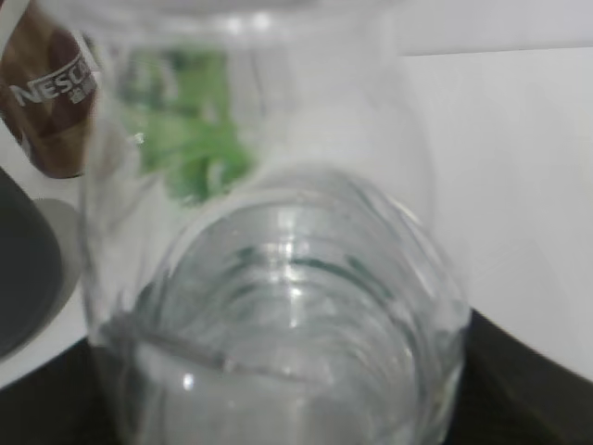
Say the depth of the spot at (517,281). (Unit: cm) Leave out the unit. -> 17.9
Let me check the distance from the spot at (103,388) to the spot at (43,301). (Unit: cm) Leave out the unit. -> 15.8
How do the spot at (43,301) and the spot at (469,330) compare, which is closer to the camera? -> spot at (469,330)
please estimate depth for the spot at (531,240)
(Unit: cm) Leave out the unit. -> 19.2
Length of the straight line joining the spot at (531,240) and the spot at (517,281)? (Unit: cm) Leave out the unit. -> 2.3
